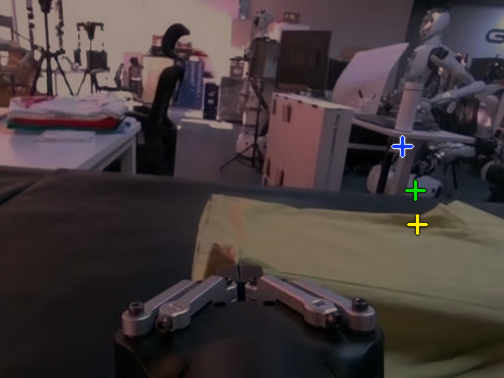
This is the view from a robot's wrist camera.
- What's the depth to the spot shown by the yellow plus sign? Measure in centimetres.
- 49.8 centimetres
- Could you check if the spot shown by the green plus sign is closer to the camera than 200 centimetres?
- No
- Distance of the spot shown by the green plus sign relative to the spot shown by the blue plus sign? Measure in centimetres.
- 149.7 centimetres
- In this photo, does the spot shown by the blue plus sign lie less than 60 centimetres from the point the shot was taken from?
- No
